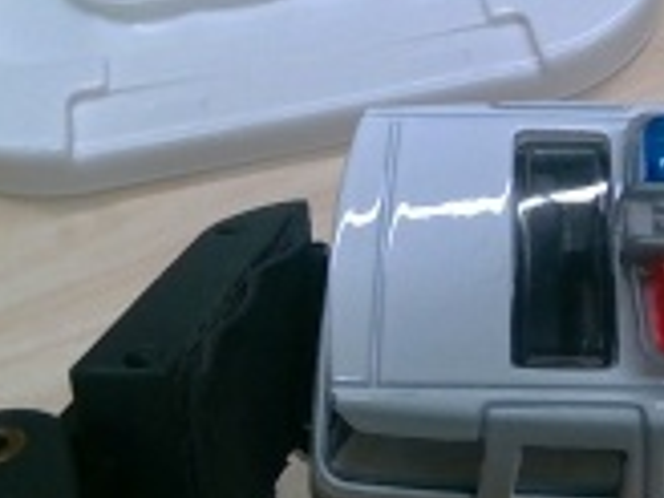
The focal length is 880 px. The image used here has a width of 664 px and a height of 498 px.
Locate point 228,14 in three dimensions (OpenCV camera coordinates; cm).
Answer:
(-2.1, -5.1, 19.7)

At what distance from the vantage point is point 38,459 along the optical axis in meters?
0.071

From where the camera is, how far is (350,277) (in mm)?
80

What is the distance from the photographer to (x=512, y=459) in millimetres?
74

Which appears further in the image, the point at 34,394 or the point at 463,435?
the point at 34,394

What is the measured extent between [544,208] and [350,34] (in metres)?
0.119

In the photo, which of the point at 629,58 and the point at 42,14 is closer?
the point at 629,58

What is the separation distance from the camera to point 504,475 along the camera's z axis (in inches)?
2.95

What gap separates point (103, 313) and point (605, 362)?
0.392ft

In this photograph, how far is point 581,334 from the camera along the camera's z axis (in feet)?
0.241

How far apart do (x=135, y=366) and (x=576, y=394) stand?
36 millimetres

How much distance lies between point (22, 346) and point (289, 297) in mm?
97

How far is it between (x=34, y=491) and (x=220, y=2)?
14.8 cm

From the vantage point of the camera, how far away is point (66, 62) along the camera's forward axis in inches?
7.46

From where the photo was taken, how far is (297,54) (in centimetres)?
18.6

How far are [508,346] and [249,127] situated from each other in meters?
0.113

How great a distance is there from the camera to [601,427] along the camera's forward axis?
71mm

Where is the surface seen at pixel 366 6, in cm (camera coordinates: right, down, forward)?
(0.8, -5.3, 19.3)

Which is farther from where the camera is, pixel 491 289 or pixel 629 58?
pixel 629 58

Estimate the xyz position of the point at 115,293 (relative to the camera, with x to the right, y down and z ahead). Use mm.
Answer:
(-39, 8, 175)

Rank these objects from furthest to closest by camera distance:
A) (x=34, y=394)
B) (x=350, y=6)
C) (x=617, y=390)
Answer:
(x=350, y=6)
(x=34, y=394)
(x=617, y=390)

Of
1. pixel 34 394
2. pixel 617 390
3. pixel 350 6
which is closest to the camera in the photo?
pixel 617 390

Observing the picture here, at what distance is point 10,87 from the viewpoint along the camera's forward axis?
0.188 meters
